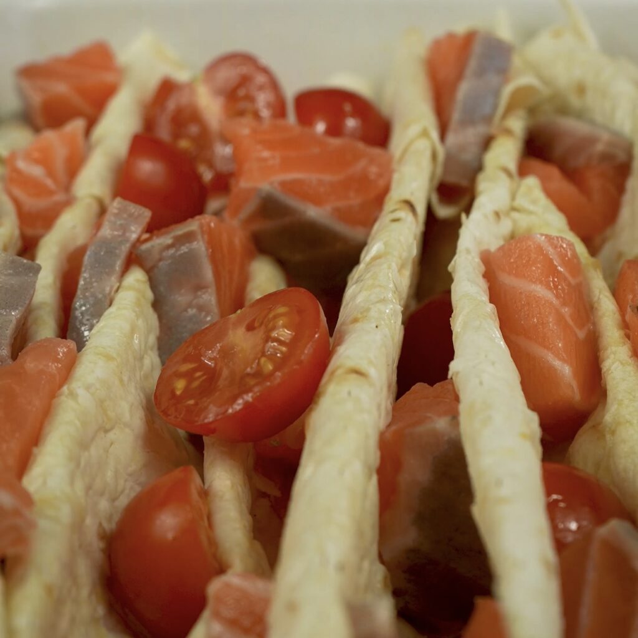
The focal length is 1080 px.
Estimate how far the raw salmon piece at <428, 512> lies from the halved cherry tomato at <247, 369> in the physical scene. -> about 3.4 cm
